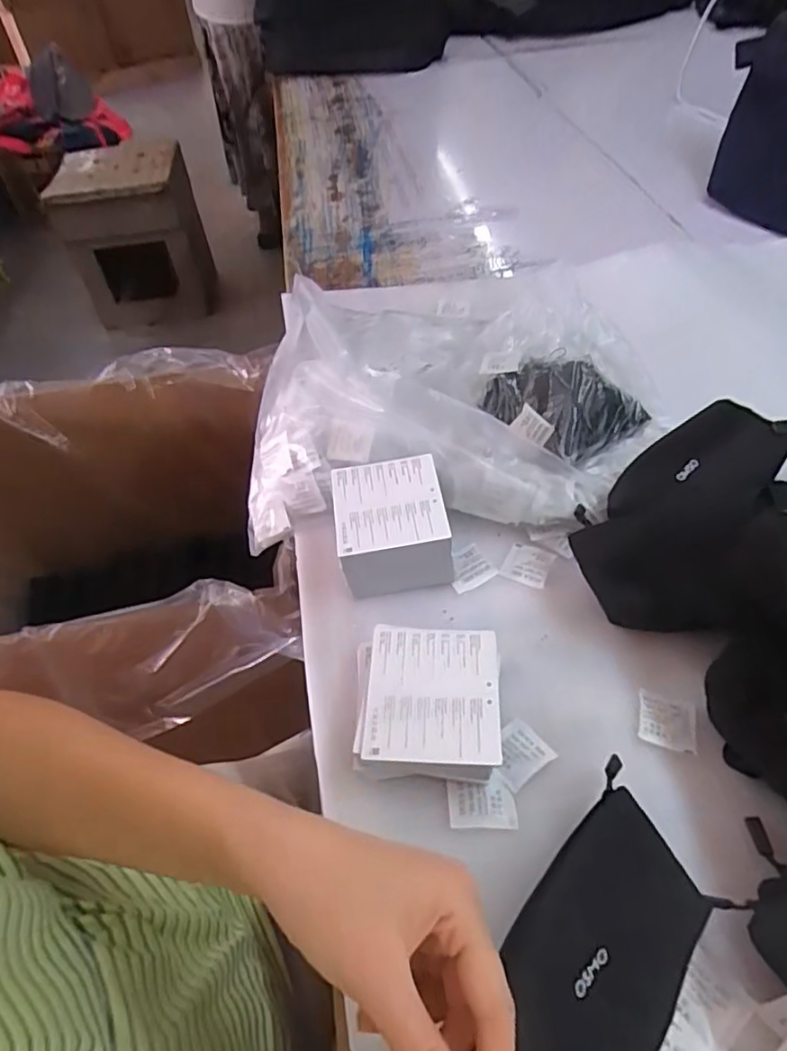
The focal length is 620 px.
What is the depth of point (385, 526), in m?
0.501
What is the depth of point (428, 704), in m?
0.422
